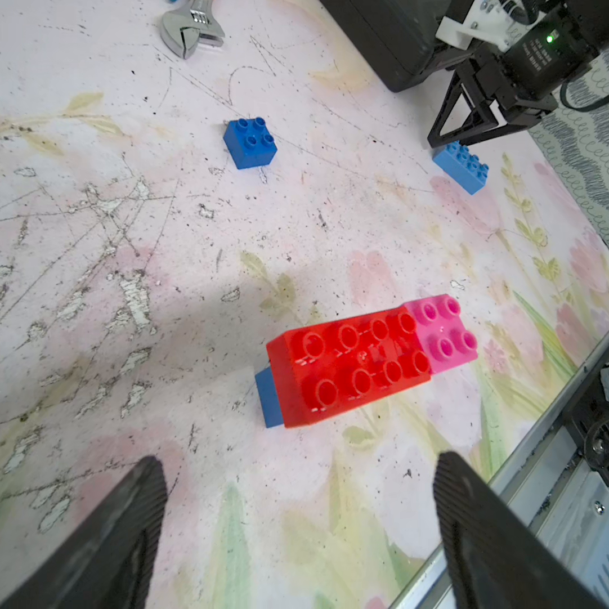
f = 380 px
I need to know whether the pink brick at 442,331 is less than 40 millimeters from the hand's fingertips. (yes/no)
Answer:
No
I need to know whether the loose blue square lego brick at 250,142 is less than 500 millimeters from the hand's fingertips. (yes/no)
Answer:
Yes
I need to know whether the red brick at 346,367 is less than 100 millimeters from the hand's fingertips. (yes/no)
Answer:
Yes
